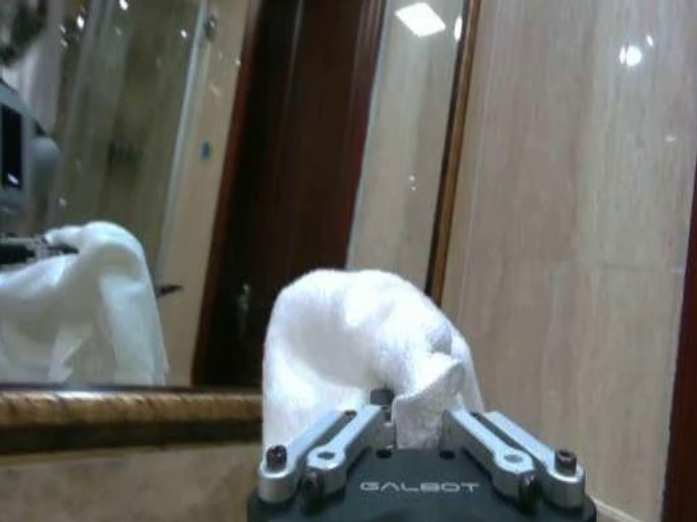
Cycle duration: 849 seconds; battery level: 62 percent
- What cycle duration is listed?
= 849 seconds
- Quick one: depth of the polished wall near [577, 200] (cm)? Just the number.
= 74
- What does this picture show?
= It shows a robot gripper holding a white cloth near a large framed mirror and a shiny beige wall.
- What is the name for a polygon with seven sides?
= A heptagon
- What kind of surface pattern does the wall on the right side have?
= It has a beige, stone-like surface with soft streaks and a glossy finish.
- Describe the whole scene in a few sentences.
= A dark gripper with silver linkages holds a bunched white cloth in front of a framed mirror. The mirror reflects another view of white cloth, part of a robot and a dark wooden door. A glossy beige wall with light reflections stands on the right.
